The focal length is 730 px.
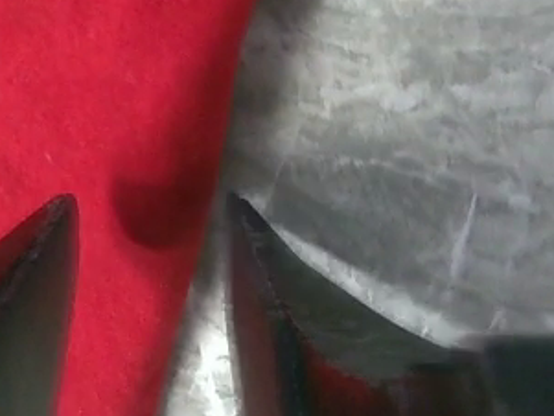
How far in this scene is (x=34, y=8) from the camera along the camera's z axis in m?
0.15

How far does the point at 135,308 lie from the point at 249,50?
6.7 cm

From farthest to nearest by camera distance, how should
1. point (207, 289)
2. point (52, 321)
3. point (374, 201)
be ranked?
1. point (207, 289)
2. point (374, 201)
3. point (52, 321)

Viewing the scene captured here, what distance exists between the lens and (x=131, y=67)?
0.14 metres

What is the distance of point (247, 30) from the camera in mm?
139

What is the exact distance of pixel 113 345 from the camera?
0.581 feet

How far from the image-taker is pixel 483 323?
0.466 feet

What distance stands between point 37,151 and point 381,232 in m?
0.08

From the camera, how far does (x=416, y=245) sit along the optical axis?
142 millimetres

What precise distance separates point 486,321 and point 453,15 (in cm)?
5.7

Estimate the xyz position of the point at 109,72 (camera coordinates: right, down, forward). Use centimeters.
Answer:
(-3.4, -2.7, 14.1)

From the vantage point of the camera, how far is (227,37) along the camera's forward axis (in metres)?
0.13

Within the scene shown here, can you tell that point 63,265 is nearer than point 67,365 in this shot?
Yes

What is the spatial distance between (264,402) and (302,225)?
2.68 inches

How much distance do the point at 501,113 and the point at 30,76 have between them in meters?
0.10

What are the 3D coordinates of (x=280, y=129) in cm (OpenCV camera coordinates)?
(0.1, -1.6, 14.5)

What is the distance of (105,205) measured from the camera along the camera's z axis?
0.524 feet

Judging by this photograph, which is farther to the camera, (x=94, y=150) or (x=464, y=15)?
(x=94, y=150)

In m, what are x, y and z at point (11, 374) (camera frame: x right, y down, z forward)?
(-0.034, 0.022, 0.093)

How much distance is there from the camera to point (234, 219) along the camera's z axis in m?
0.13

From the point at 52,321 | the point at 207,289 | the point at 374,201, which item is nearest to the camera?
the point at 52,321

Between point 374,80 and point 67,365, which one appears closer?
point 374,80

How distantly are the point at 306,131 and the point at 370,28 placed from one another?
0.081 feet
